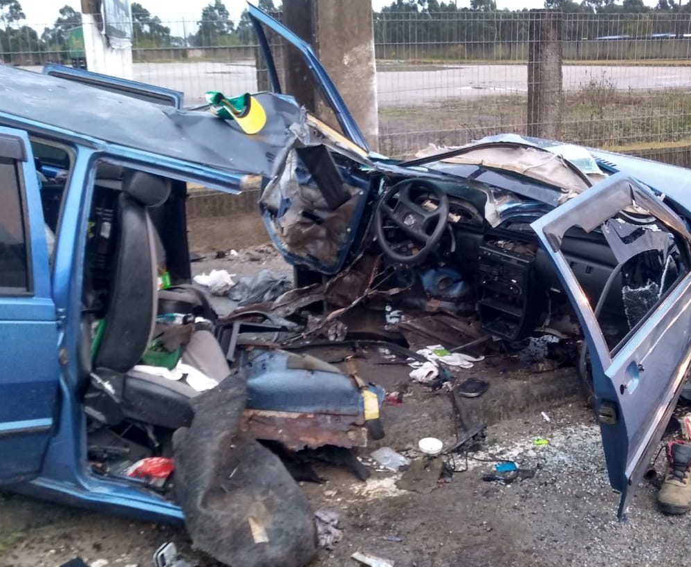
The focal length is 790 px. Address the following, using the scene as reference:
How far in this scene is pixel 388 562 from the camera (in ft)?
10.2

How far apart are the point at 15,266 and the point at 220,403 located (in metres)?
0.93

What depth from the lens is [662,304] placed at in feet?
11.2

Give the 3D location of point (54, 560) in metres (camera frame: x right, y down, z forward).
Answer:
(-1.15, 1.10, 3.15)

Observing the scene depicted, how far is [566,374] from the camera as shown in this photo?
15.1 ft

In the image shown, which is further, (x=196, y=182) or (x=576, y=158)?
(x=576, y=158)

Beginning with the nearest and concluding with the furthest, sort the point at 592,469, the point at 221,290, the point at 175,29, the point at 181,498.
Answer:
the point at 181,498 < the point at 592,469 < the point at 221,290 < the point at 175,29

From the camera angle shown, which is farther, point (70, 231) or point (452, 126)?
point (452, 126)

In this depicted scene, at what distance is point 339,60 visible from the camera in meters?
7.40

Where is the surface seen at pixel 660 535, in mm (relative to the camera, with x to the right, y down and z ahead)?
(1326, 1058, 3291)

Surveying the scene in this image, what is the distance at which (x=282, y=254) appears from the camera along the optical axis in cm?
522

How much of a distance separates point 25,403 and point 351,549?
1.39m

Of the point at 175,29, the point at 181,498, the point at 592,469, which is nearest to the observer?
the point at 181,498

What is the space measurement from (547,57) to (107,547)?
7616 millimetres

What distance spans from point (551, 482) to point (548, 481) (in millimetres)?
16

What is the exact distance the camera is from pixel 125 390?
123 inches

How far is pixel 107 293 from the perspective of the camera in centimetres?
320

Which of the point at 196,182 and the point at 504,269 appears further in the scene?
the point at 504,269

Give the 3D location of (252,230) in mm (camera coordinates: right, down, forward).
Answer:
(-933, -536, 8018)

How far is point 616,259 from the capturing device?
3997 mm

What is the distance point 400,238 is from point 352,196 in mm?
406

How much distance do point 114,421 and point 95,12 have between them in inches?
187

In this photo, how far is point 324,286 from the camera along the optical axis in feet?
17.3
